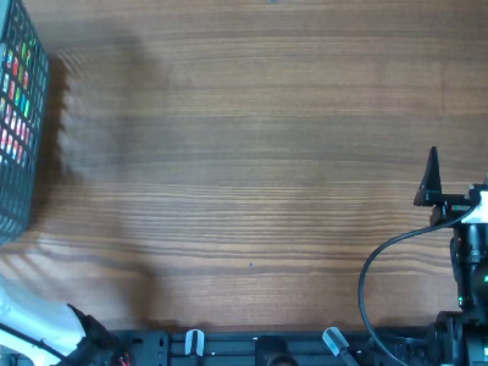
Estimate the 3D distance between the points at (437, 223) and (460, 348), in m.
0.159
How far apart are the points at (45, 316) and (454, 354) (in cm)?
46.5
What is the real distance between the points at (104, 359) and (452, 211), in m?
0.488
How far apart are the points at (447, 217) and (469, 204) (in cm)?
3.2
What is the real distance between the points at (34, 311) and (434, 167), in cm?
50.9
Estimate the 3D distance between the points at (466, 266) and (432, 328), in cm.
10.0
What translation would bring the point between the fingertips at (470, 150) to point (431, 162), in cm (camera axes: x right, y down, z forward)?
-5.9, 1.6, -2.0
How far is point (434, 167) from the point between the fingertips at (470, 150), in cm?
6.6
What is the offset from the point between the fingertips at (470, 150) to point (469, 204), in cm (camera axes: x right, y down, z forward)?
-2.6, 6.5, -6.1
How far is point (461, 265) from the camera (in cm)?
67.6
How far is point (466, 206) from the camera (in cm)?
68.2
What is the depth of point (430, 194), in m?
0.691
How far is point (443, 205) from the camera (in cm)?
68.4
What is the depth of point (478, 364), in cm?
62.1
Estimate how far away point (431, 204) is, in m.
0.719
